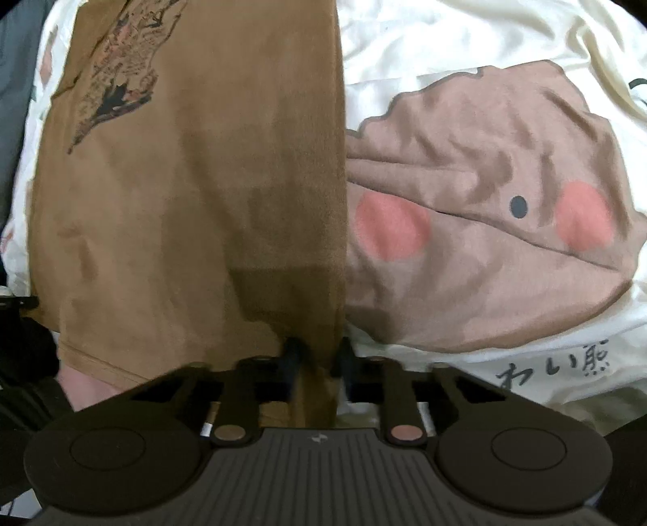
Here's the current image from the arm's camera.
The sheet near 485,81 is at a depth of 0.114 m.
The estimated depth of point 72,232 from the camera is 0.230 m.
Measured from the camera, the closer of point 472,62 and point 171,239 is point 472,62.
